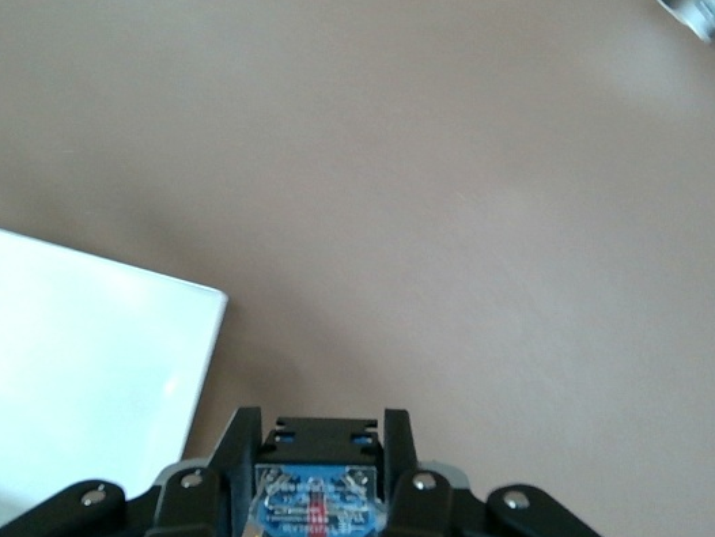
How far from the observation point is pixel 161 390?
422mm

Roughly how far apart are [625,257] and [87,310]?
437 millimetres

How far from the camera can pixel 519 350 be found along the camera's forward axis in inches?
16.57

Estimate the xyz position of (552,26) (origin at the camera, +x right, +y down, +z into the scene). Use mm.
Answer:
(166, -206, 436)

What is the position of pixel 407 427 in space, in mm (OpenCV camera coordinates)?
(14, 44, 148)

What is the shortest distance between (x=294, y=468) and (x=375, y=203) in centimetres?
32.8

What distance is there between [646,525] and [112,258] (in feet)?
1.596

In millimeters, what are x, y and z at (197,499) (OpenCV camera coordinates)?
(-34, 49, 112)

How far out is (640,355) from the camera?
0.410 meters

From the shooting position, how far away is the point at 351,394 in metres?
0.434

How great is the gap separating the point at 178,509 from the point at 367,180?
0.361 m

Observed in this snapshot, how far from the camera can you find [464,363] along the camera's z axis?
0.425 metres

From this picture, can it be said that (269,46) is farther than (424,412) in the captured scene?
Yes

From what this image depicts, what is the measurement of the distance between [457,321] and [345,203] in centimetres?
13.5

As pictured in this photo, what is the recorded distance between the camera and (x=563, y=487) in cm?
41.0

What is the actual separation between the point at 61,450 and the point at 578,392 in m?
0.416

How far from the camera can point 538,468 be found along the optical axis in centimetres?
41.3

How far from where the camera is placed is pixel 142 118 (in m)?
0.474

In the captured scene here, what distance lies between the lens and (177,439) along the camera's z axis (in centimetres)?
41.3

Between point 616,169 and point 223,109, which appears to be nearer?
point 616,169

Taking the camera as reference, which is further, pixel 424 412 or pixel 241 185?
pixel 241 185
